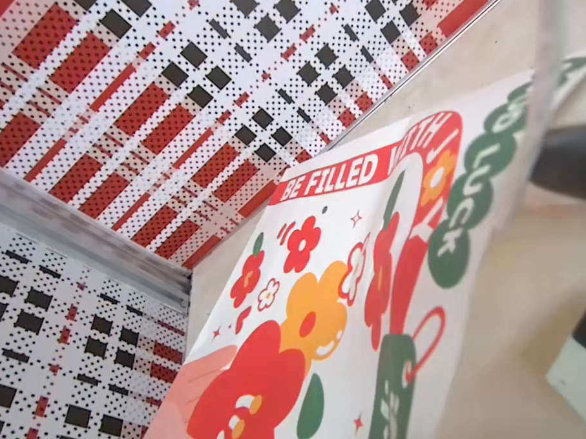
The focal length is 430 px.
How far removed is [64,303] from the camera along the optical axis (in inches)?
22.48

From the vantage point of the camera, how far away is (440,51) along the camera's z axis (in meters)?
0.509

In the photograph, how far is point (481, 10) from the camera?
1.667ft

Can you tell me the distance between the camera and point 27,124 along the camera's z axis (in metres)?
0.557

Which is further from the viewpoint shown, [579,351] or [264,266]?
[264,266]

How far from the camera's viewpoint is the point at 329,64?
21.74 inches

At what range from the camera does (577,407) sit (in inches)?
5.47

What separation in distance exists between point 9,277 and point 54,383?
0.392 ft

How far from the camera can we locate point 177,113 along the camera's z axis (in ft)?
1.866

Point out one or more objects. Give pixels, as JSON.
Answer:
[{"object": "paper bag", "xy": [282, 376]}]

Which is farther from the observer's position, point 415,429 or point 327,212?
point 327,212

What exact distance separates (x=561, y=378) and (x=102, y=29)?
1.708 ft

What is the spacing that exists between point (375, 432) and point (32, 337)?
51.4cm

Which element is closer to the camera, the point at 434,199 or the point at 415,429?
the point at 415,429

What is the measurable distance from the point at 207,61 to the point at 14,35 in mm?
174

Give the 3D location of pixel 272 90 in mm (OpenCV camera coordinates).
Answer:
(-19, -151, 564)

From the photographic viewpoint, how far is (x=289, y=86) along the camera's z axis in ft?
1.847

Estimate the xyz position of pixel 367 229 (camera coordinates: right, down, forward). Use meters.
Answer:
(0.025, 0.003, 0.140)
